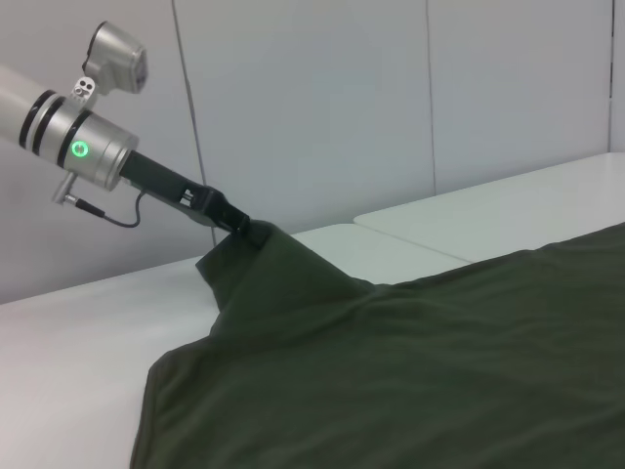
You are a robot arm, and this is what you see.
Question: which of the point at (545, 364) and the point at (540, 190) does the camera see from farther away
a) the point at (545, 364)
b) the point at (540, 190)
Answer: b

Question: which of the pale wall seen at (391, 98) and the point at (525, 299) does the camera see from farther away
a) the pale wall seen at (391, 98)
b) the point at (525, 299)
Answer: a

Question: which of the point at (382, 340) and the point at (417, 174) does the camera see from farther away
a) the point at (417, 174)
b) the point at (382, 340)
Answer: a

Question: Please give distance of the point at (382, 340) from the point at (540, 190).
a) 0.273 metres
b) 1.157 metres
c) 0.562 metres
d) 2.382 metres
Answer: c

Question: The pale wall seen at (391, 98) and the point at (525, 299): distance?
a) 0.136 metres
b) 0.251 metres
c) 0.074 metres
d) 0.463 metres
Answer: d

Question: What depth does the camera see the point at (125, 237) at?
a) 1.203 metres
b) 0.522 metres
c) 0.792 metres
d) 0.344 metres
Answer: c

